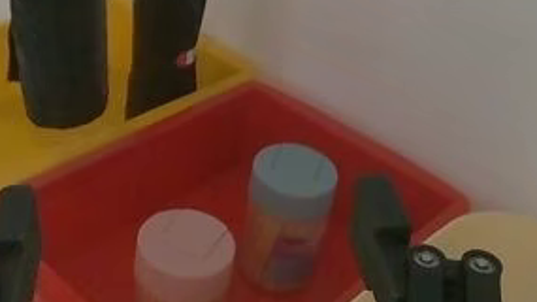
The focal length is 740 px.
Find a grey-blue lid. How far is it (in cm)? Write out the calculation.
Position in the image: (294, 178)
Edges: (251, 182), (336, 182)
Apparent size = 336 - 251 = 85 px
Real size: about 4.8 cm
Distance from the camera = focal length * real size / apparent size = 740 * 4.8 / 85 = 41.8 cm
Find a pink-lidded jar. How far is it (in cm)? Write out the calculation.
Position in the image: (185, 248)
Edges: (136, 283), (228, 283)
Apparent size = 228 - 136 = 92 px
Real size: about 4.5 cm
Distance from the camera = focal length * real size / apparent size = 740 * 4.5 / 92 = 36.2 cm
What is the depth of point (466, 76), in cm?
45.1
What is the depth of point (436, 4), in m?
0.453
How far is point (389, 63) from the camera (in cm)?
49.0
